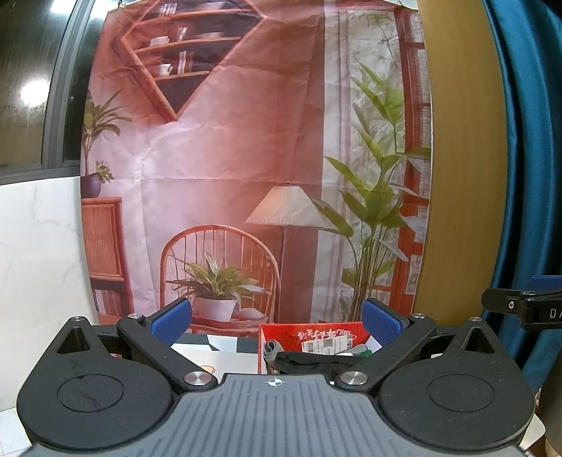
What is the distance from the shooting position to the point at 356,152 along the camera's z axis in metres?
0.79

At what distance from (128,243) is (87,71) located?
93.9cm

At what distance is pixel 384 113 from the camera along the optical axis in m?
0.76

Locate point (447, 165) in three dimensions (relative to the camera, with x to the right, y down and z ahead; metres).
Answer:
(0.569, -0.220, 0.757)

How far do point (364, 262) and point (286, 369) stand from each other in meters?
0.48

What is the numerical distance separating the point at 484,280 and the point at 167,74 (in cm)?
130.4

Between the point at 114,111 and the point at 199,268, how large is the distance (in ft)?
2.09

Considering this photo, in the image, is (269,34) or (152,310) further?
(152,310)

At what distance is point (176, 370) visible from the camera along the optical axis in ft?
0.20

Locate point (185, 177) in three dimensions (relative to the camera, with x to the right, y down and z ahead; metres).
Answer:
(-0.300, -0.163, 0.786)

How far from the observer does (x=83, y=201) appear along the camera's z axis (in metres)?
0.78

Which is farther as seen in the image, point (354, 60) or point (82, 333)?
point (354, 60)

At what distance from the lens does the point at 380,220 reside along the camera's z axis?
0.83 meters

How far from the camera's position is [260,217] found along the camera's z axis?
0.82 meters

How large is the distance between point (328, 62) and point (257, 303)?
848 millimetres

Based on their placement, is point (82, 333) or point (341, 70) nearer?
point (82, 333)

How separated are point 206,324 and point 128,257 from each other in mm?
373

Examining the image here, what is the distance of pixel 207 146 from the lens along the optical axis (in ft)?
2.53

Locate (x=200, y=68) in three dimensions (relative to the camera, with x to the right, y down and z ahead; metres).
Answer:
(-0.257, -0.522, 0.716)

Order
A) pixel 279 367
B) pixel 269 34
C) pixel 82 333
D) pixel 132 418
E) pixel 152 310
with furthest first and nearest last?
pixel 152 310 > pixel 269 34 > pixel 279 367 > pixel 82 333 > pixel 132 418

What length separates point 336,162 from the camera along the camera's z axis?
2.601 feet

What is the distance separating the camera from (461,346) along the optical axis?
0.06 metres

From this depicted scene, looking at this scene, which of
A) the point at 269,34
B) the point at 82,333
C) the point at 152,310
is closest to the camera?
the point at 82,333
